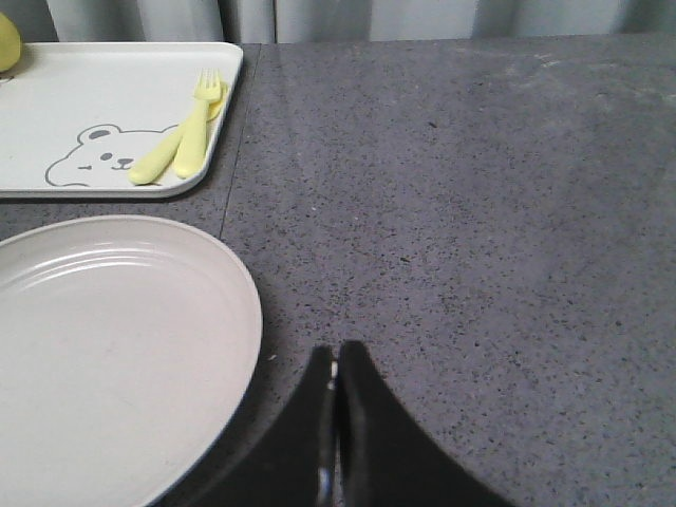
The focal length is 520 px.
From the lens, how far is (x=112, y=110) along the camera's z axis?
48.1 cm

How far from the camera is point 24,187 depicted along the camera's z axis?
15.61 inches

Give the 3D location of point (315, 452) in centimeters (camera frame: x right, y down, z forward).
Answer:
(-0.3, 2.9, 7.3)

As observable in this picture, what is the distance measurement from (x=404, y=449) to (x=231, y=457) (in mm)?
195

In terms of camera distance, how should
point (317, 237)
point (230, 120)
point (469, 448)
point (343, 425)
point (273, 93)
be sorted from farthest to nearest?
1. point (273, 93)
2. point (230, 120)
3. point (317, 237)
4. point (469, 448)
5. point (343, 425)

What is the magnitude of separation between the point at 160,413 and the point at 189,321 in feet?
0.184

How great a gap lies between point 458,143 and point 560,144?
0.272ft

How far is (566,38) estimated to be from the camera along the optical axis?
59.9cm

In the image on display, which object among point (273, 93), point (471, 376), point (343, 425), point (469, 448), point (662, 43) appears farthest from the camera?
point (662, 43)

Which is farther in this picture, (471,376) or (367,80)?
(367,80)

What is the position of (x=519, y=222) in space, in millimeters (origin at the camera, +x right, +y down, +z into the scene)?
(128, -13, 363)

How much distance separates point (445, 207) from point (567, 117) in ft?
0.589

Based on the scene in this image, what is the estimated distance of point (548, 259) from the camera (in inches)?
13.23

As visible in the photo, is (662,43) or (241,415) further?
(662,43)

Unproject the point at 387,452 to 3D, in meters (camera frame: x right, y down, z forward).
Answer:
(0.007, 0.029, 0.072)

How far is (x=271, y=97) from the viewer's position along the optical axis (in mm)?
505

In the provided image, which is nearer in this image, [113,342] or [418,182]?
[113,342]

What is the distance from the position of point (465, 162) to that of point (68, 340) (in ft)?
1.009

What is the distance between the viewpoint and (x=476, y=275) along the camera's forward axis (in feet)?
1.072

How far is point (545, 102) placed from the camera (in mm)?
489

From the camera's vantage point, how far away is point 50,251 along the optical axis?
325 mm

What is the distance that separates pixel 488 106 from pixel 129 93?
13.47 inches

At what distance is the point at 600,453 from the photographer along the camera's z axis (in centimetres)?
24.2
